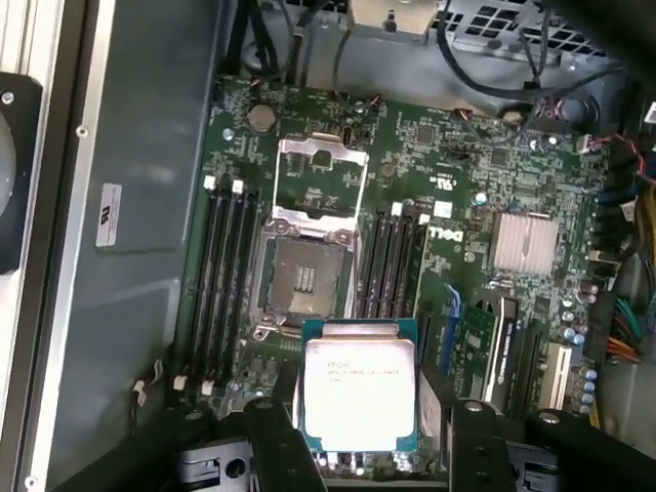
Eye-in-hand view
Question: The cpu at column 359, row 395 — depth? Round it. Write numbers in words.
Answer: Fifteen centimetres

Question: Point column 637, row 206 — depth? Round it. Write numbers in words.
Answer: Twenty-six centimetres

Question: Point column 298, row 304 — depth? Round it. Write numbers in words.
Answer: Thirty centimetres

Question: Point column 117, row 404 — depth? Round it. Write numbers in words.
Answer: Twenty-three centimetres

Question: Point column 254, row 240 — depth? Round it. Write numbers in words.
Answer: Thirty centimetres

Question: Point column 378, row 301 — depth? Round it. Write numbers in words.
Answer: Thirty centimetres

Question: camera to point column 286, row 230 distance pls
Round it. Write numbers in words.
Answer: Thirty centimetres

